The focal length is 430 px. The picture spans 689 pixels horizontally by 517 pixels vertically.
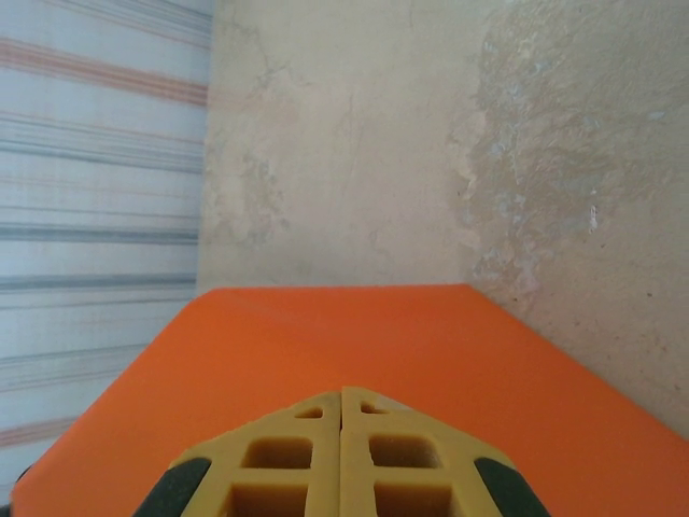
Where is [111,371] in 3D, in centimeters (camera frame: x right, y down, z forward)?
(-36.6, 18.2, 66.8)

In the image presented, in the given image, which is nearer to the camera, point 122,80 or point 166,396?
point 166,396

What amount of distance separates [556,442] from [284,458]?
3.84 inches

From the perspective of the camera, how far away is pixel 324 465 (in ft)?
0.20

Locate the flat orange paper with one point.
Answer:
(345, 329)

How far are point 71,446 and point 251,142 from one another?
16.18 inches

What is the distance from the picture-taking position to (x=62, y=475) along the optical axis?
122 millimetres

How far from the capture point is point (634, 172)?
176 millimetres

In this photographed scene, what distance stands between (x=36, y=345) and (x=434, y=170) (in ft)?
2.05

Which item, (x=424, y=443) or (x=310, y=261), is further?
(x=310, y=261)

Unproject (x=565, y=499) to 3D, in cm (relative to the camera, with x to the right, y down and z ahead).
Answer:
(6.0, 6.5, 11.2)

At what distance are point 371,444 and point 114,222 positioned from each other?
65.6 cm

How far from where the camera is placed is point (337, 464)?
2.47 inches

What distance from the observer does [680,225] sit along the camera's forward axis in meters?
0.16

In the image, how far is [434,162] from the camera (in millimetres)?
265

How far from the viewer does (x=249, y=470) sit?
0.06 meters

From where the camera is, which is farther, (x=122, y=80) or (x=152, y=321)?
(x=152, y=321)

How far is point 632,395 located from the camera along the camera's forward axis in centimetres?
17.7
